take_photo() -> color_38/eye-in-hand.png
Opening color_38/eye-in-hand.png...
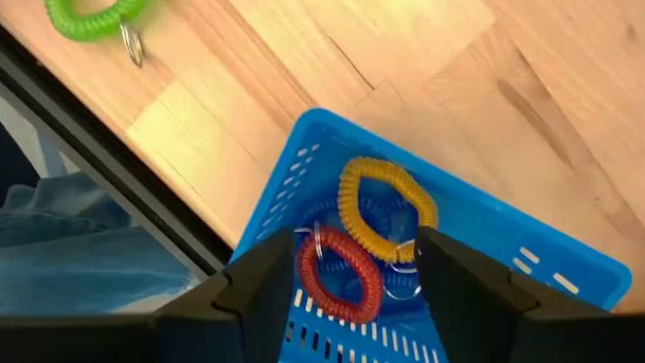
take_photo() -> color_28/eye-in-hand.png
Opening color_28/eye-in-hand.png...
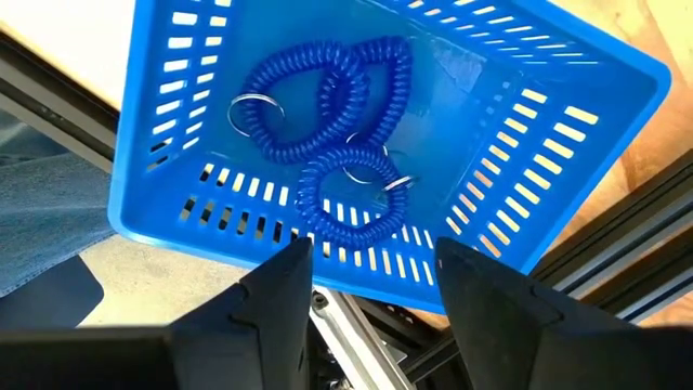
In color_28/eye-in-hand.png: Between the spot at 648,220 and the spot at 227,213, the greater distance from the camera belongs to the spot at 648,220.
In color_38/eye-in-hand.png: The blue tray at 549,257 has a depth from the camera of 173 millimetres.
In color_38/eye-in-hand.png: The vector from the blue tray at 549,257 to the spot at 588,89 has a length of 90 millimetres.
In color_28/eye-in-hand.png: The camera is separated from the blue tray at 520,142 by 154 millimetres.
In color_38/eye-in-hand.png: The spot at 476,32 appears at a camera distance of 171 millimetres.
